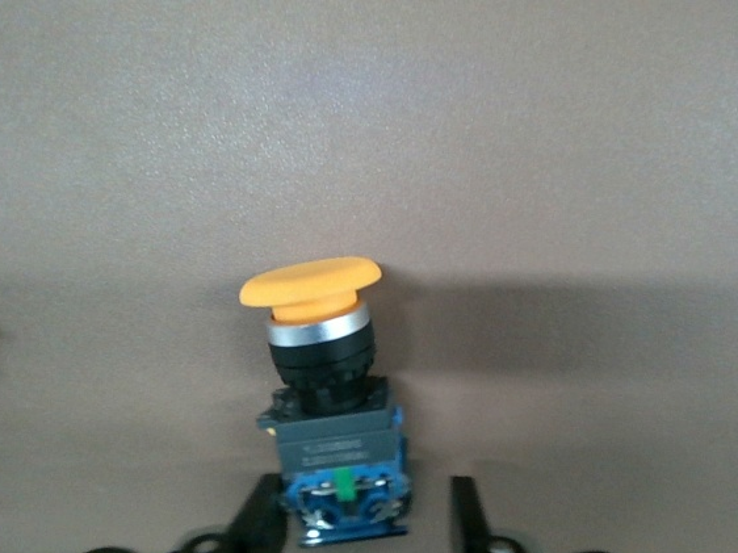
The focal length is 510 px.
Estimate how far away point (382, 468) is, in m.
0.15
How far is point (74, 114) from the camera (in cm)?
15.3
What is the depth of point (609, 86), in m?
0.15
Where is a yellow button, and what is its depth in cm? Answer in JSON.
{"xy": [318, 289], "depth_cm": 13.8}
